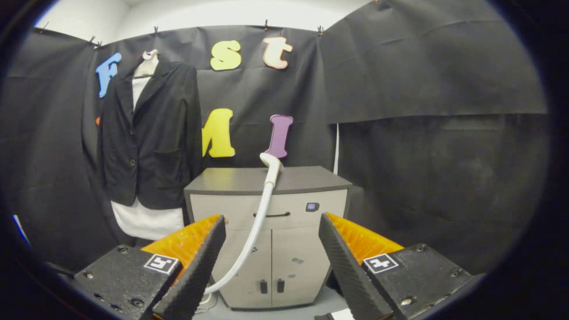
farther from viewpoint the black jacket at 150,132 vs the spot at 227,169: spot at 227,169
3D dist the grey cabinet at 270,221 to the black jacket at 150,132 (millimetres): 553
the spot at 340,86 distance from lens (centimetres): 98.3
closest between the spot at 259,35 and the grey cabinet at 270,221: grey cabinet at 270,221
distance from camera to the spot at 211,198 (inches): 21.0
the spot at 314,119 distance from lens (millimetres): 1135
